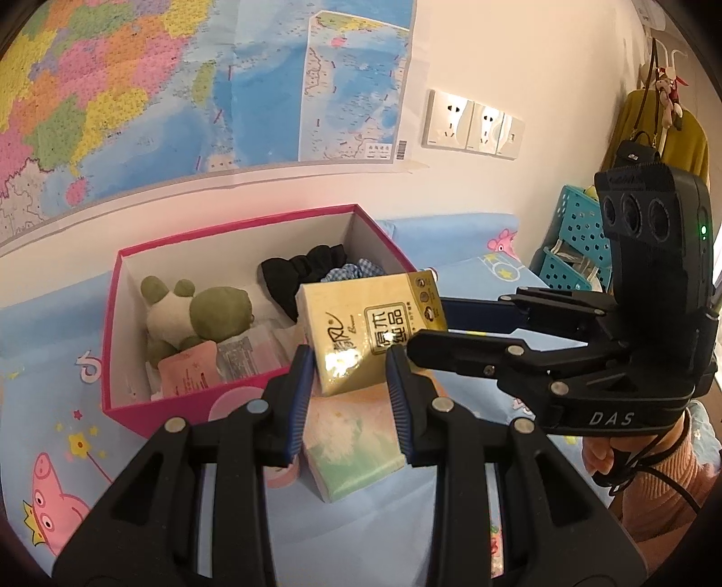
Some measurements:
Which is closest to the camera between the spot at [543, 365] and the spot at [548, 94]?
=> That's the spot at [543, 365].
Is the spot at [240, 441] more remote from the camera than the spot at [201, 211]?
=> no
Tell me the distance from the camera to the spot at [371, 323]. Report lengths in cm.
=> It's roughly 12.3 centimeters from the lens.
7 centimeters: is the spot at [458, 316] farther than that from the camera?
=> yes
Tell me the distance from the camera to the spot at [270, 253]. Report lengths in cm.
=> Around 30.6 centimeters.
